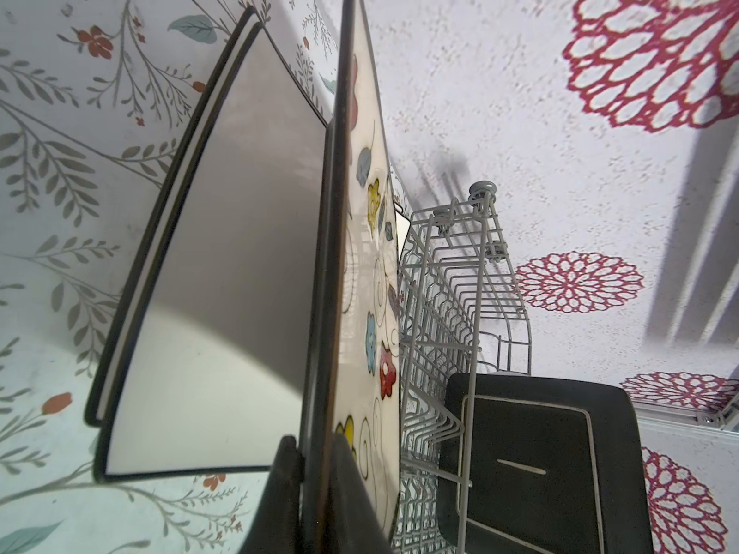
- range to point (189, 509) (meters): 0.154
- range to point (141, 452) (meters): 0.102
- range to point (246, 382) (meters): 0.154
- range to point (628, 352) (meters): 0.698
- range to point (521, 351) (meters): 0.810
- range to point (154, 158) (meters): 0.141
